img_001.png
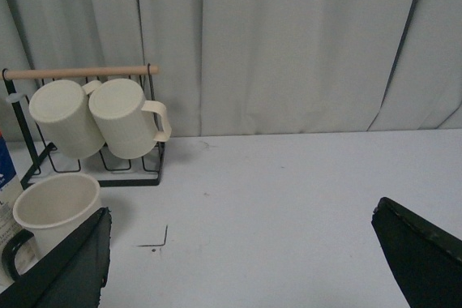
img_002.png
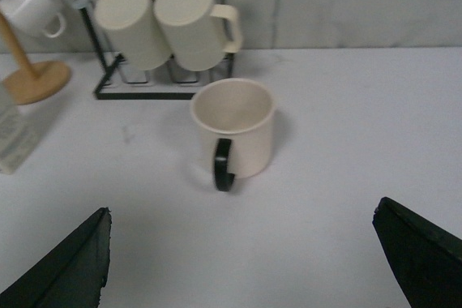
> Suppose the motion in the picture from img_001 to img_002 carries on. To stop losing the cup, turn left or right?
right
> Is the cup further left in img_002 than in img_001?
no
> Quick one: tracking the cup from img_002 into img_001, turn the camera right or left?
left
